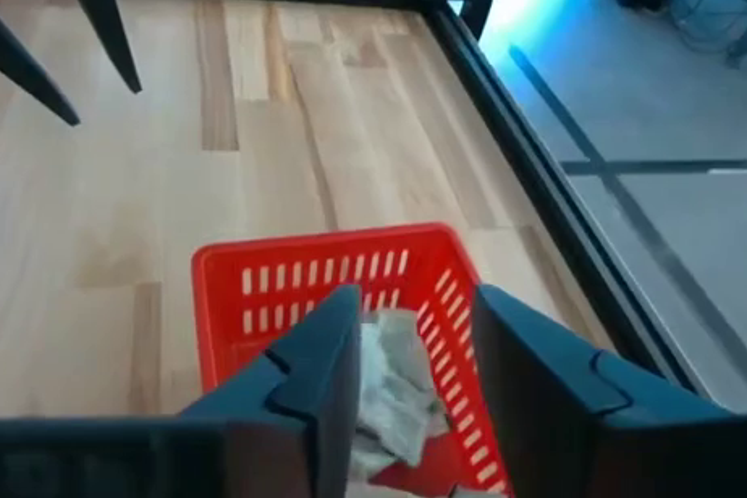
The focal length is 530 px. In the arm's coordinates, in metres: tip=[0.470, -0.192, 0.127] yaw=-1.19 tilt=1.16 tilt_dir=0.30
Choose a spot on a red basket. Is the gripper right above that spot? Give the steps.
Red basket: pixel (264, 280)
Where the gripper would land: (357, 495)
Offset right in the image ≈ -0.045 m
Offset up in the image ≈ 0.077 m
Image right, in the arm's axes = (cos(yaw), sin(yaw)) = (cos(-1.19), sin(-1.19)) = (0.372, -0.928)
Image up, in the arm's axes = (-sin(yaw), cos(yaw)) = (0.928, 0.372)
Move = offset right * image right + offset up * image up = -0.045 * (0.372, -0.928) + 0.077 * (0.928, 0.372) = (0.055, 0.070) m
New position = tip + move = (0.470, -0.192) + (0.055, 0.070) = (0.525, -0.122) m
Distance to move = sqrt(0.055^2 + 0.070^2) = 0.089 m
Lined up (within 0.02 m)? 0.089 >= 0.02, so no
